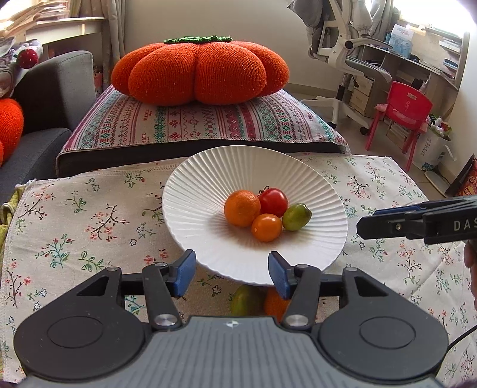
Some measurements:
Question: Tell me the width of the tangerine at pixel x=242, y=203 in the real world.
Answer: Somewhere near 3.7 cm.

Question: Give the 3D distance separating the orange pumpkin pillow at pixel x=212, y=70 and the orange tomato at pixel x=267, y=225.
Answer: Somewhere around 24.2 cm.

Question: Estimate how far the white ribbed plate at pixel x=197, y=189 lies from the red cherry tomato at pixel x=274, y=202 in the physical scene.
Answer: It's about 9.2 cm.

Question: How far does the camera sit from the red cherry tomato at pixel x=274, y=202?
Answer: The red cherry tomato at pixel x=274, y=202 sits about 25.7 cm away.

